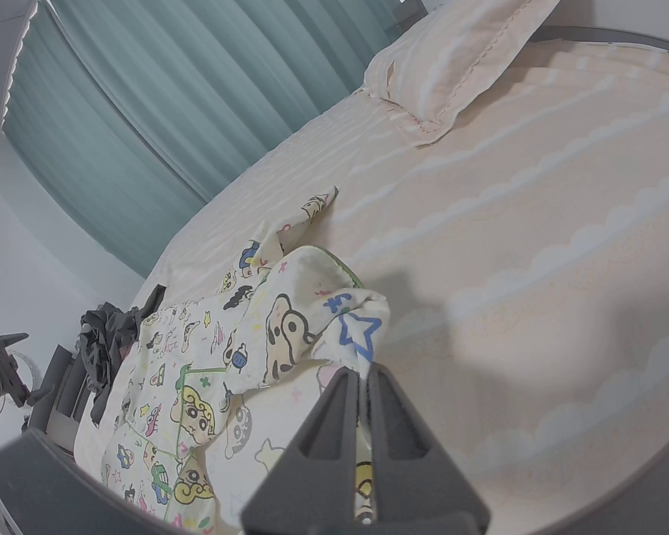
What's the depth to the surface at x=256, y=440? Give it in inches.
=> 5.4 inches
Give the depth of the surface at x=450, y=287 relative to the camera. Give it in inches.
=> 5.3 inches
Checking: how far is the surface at x=256, y=440 from the surface at x=285, y=419? Give it in inches.
=> 1.2 inches
